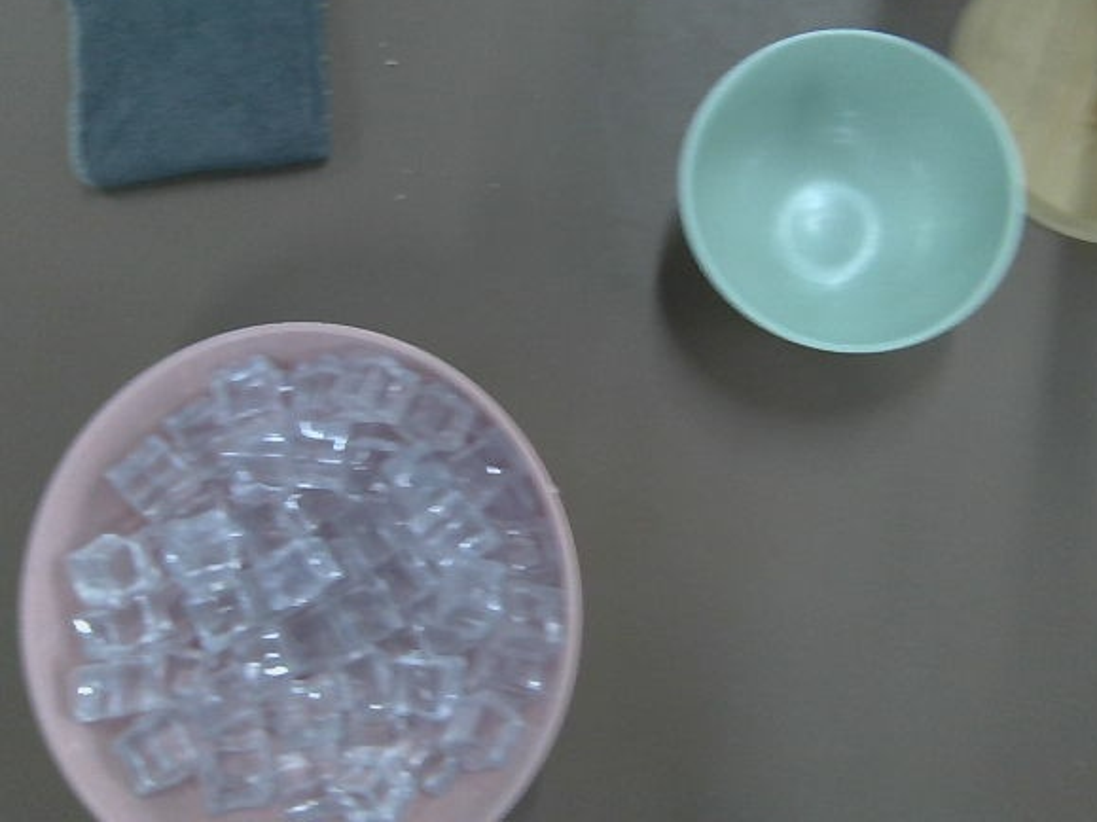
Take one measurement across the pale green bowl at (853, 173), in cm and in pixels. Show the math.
Actual size ~ 13.6 cm
Edge pixels: (679, 191), (1022, 191)
Apparent size = 1022 - 679 = 343 px
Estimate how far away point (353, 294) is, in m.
0.417
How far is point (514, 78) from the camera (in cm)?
42.5
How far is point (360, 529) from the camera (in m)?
0.354
